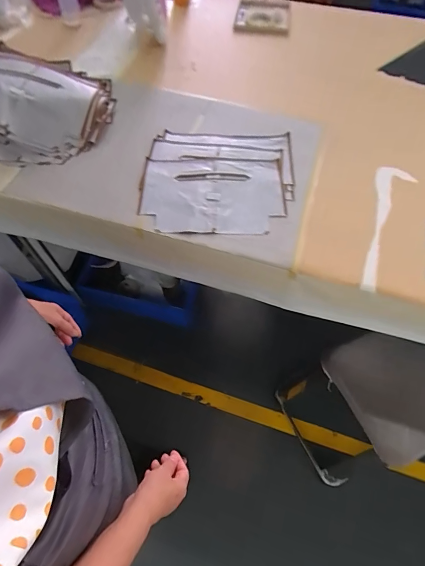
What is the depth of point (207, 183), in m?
0.856
